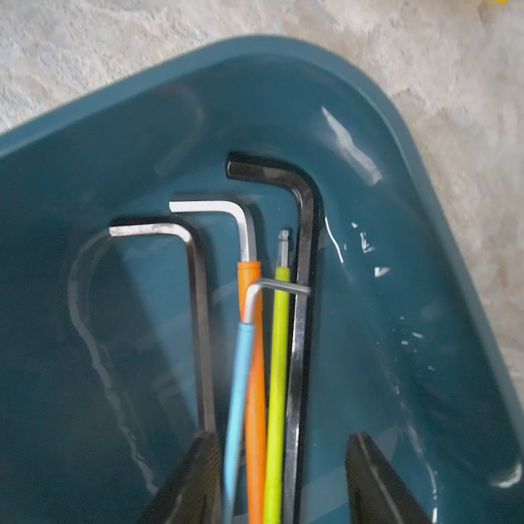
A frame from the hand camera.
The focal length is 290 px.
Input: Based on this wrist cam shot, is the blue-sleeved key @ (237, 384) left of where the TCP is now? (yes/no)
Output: yes
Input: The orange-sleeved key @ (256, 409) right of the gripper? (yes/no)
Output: no
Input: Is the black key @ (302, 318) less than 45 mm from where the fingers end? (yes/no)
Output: no
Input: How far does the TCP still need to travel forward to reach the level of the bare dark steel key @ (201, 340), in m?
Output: 0.060 m
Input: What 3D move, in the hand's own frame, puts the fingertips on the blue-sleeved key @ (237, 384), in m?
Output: left 0.023 m, down 0.022 m, forward 0.045 m
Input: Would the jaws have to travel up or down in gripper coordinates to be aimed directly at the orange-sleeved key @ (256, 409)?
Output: down
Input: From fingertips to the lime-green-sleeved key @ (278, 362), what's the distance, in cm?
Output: 5.5 cm
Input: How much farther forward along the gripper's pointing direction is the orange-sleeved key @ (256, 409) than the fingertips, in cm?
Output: 4.2 cm
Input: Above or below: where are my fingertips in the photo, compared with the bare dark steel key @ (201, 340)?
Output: below
